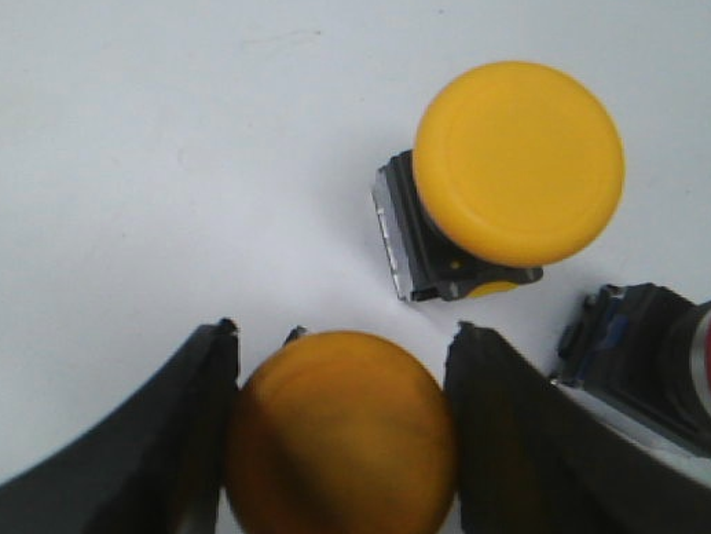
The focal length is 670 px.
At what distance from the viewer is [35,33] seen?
191mm

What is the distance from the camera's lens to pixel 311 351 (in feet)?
0.37

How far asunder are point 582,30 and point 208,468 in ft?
0.57

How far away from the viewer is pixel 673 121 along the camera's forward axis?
208 millimetres

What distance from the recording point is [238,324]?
0.605 ft

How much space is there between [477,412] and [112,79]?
0.14m

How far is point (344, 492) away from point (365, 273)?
90mm

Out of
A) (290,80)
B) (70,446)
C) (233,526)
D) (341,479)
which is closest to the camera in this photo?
(70,446)

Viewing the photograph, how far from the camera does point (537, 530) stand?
3.39 inches

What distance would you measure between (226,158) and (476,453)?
11.6 cm

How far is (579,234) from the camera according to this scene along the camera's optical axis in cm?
11.9

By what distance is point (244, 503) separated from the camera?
109mm

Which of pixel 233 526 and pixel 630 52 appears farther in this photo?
pixel 630 52

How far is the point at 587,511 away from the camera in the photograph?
73mm

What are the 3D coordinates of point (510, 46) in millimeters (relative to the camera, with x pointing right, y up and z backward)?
(48, 68, -206)

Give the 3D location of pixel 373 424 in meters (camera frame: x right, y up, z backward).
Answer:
(0.003, -0.025, -0.110)

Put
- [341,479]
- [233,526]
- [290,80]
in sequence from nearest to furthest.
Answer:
[341,479], [233,526], [290,80]

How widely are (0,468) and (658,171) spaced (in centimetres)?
19.9

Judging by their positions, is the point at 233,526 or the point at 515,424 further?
the point at 233,526

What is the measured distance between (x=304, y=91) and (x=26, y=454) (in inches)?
4.81

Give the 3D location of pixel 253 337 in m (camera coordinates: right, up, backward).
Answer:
(-0.028, -0.019, -0.184)

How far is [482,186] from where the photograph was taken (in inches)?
4.66

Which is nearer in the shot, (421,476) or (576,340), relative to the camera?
(421,476)
